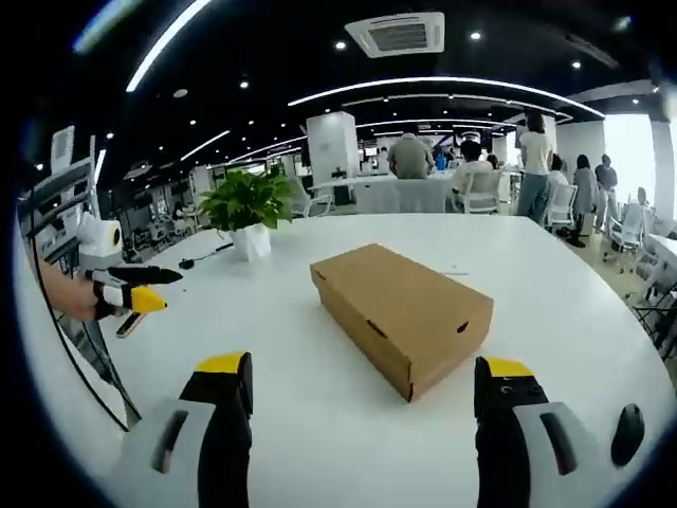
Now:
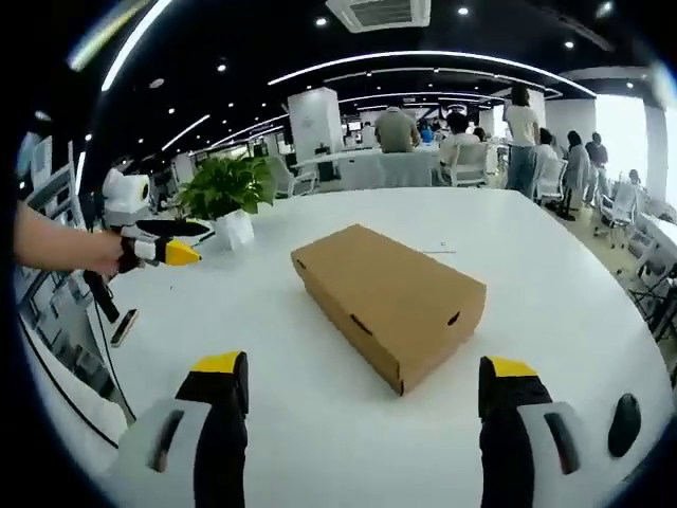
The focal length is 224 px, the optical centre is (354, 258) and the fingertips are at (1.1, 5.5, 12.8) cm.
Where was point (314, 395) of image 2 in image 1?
[323, 398]
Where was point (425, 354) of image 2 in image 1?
[436, 358]
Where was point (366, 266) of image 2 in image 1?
[382, 279]
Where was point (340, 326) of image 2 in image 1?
[353, 334]
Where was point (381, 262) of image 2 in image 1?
[396, 277]
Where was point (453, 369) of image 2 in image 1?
[460, 379]
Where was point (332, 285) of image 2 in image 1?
[350, 294]
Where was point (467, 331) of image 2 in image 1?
[474, 343]
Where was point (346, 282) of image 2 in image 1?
[363, 292]
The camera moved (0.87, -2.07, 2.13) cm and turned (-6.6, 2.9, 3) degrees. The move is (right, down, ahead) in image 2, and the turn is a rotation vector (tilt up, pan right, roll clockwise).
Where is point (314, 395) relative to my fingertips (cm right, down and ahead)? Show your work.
Same point in image 1: (323, 398)
Lens distortion: significant, but it mostly cancels in the depth
With the camera's turn undone = (323, 398) rotated by (6.6, -2.9, -3) degrees = (320, 367)
Shift in y = 367 - 395 = -28 px
Pixels from centre = 367 - 258 = 109 px
Depth = (focal length × move down - pixels from centre × move ahead) / shift = (224 × (-2.07) - 109 × 2.13) / (-28) = (-463.68 - 232.17) / (-28) = -695.85 / (-28) = 24.9 cm
Right of the camera ≈ -5.2 cm
Down from the camera ≈ 17.9 cm
From the fingertips = (right, down, depth) - fingertips = (-5.2, 17.9, 24.9) - (1.1, 5.5, 12.8) = (-6.3, 12.4, 12.1) cm
Would the fingertips close on that exact spot? no
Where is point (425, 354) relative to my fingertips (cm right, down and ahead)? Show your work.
Same point in image 1: (436, 358)
Lens distortion: too large to triangulate
Depth ≈ 21.1 cm
Right of the camera ≈ 7.4 cm
Down from the camera ≈ 10.0 cm
From the fingertips = (right, down, depth) - fingertips = (7.4, 10.0, 21.1) - (1.1, 5.5, 12.8) = (6.3, 4.5, 8.3) cm
Would the fingertips close on that exact spot? no
